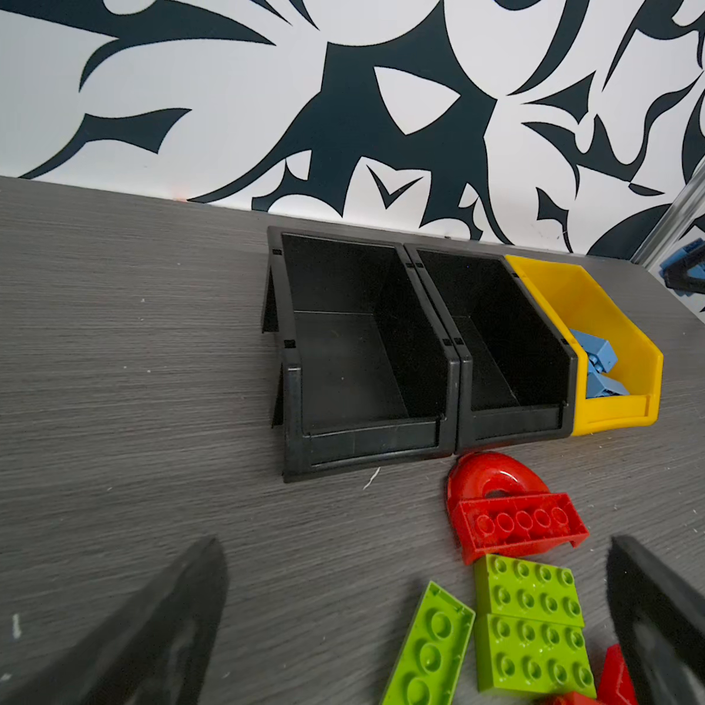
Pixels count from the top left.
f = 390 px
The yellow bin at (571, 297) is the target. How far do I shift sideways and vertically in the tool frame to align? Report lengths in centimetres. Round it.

Shift 20 centimetres right and 9 centimetres down.

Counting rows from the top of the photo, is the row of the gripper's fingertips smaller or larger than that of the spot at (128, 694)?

The row number is smaller for the gripper's fingertips.

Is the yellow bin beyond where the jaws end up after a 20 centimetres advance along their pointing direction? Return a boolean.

True

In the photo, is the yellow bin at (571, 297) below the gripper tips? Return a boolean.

False.

